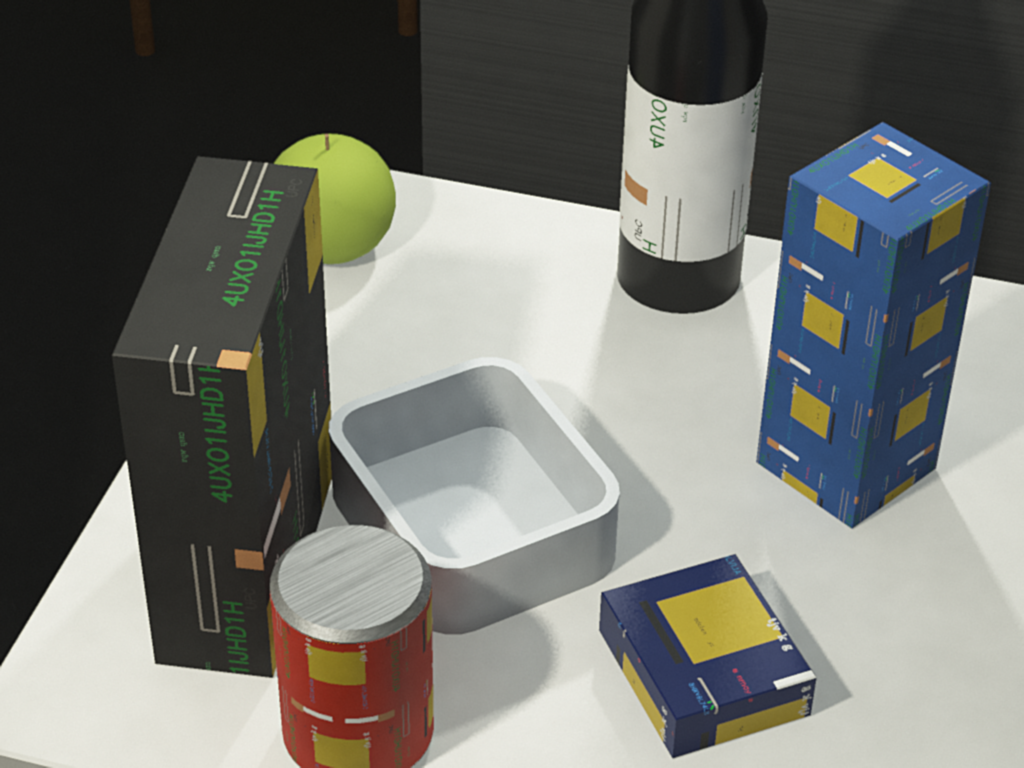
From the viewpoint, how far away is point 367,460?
1.228 meters

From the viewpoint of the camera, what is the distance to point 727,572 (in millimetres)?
1137

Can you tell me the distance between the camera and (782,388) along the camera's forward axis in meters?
1.194

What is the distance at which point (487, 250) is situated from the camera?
1383 mm

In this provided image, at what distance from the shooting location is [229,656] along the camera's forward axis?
1113mm

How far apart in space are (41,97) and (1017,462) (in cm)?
214.3

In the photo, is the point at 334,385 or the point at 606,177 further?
the point at 606,177

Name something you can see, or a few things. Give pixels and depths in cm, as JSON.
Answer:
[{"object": "box", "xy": [868, 320], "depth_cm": 111.6}]

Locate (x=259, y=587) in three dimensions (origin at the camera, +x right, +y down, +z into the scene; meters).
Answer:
(-0.122, 0.098, 1.076)

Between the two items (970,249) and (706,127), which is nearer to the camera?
(970,249)

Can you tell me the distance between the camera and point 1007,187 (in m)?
1.638

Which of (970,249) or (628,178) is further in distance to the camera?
(628,178)

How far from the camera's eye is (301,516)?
3.770 ft

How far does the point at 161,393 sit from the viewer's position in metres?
1.000

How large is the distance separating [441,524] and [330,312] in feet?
0.637

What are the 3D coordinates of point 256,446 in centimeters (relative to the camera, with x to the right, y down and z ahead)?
(-11.7, 2.9, 102.1)

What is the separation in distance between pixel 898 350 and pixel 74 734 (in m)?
0.453

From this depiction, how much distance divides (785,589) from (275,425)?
0.292m
